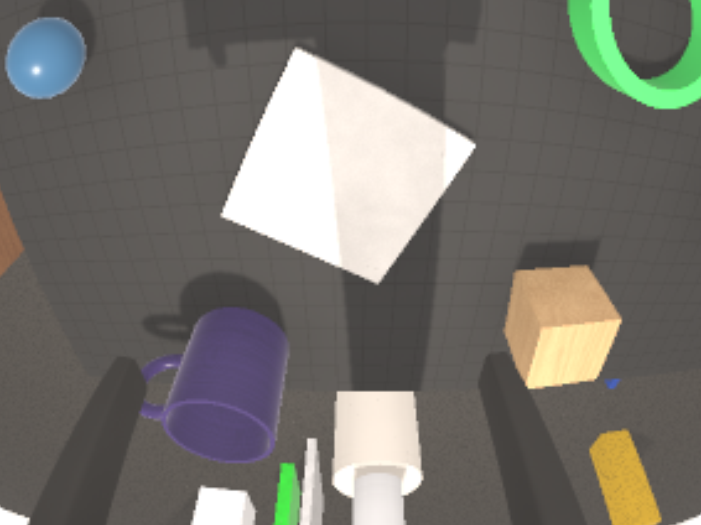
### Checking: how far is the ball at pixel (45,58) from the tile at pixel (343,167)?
Approx. 15.8 cm

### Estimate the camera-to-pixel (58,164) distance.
Approx. 21.6 cm

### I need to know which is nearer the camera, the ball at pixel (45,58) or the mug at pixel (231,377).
The ball

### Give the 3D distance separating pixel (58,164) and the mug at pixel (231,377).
Approx. 17.0 cm

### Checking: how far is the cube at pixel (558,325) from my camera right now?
Approx. 21.6 cm

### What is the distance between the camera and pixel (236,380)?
Approx. 23.1 cm

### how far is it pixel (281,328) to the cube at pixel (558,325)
Approx. 17.9 cm

